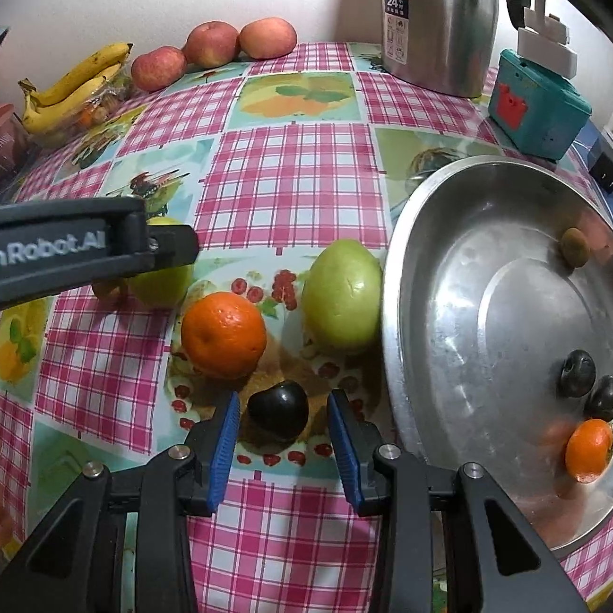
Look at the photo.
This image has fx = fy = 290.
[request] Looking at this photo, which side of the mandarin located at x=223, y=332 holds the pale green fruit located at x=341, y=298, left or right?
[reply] right
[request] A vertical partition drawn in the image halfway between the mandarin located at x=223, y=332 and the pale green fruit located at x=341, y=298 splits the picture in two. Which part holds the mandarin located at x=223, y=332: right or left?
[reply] left
